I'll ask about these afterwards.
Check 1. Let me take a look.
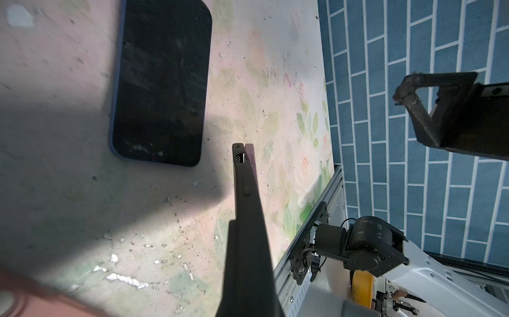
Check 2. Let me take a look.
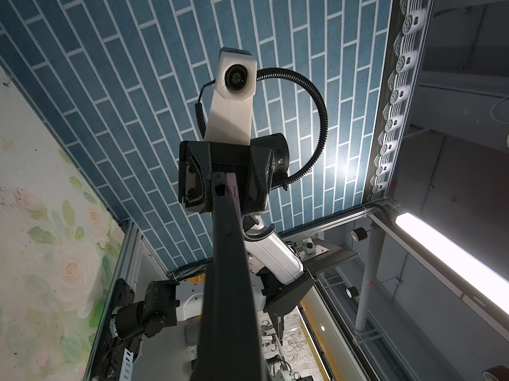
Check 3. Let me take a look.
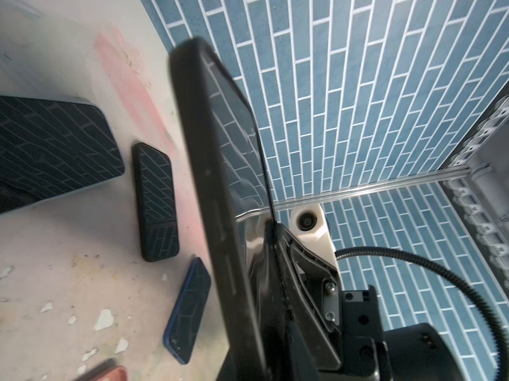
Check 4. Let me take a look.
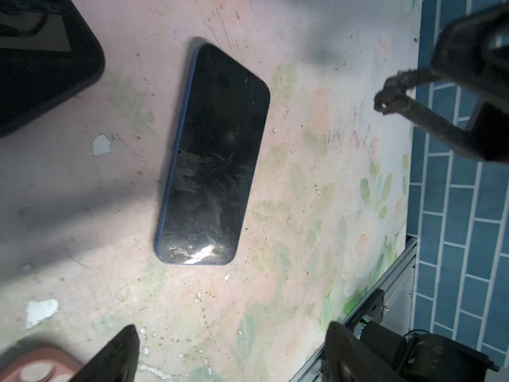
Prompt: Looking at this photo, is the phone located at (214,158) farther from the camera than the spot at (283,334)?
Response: no

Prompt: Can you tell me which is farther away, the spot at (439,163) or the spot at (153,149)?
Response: the spot at (439,163)

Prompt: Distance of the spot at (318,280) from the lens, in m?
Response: approx. 0.293 meters

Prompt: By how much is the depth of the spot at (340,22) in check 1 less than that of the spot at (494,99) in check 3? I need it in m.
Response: 0.151 meters

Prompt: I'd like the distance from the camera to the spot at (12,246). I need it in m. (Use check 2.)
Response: approx. 0.266 meters

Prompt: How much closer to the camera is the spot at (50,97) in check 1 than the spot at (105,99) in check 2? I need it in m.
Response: 0.379 meters

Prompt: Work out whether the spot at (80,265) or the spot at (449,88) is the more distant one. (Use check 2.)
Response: the spot at (449,88)

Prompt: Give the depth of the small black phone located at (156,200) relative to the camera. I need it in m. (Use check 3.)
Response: approx. 0.302 meters

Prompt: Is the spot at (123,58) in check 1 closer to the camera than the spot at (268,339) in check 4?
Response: yes

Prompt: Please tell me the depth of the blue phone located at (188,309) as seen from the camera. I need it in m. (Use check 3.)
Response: approx. 0.332 meters

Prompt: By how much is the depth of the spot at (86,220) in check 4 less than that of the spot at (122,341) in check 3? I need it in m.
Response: 0.101 meters

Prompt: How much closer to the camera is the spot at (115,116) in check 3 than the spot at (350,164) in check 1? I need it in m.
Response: 0.321 meters

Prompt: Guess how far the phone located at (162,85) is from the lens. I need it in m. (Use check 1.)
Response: approx. 0.142 meters

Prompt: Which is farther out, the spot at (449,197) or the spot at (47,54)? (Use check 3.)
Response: the spot at (449,197)

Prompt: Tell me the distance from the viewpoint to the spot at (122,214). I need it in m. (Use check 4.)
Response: approx. 0.129 meters

